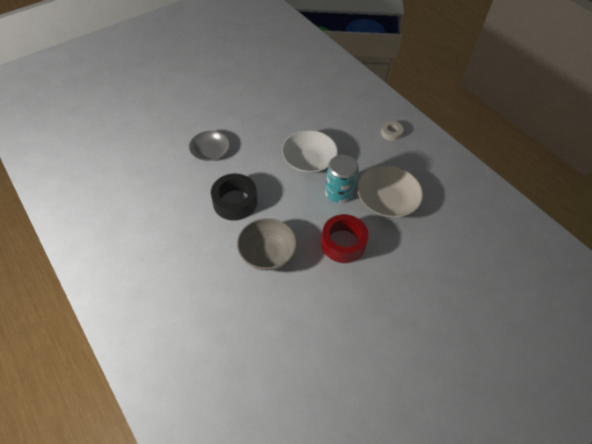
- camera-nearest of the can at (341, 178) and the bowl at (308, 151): can
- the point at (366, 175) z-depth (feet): 4.0
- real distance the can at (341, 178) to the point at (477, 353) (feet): 1.6
